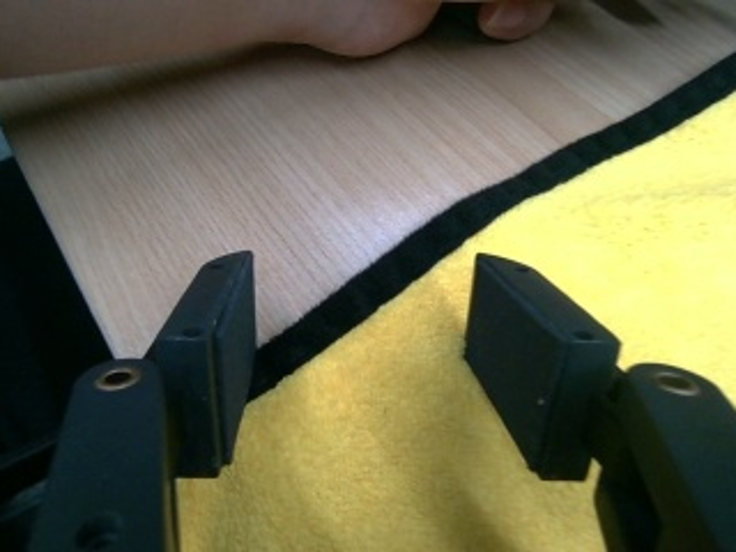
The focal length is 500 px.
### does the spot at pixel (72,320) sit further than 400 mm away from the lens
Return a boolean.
false

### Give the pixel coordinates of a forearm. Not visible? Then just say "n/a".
(120,35)

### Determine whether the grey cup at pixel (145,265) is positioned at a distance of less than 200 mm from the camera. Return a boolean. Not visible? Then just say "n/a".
n/a

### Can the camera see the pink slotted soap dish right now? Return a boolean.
false

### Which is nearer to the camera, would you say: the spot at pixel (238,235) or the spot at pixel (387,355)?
the spot at pixel (387,355)

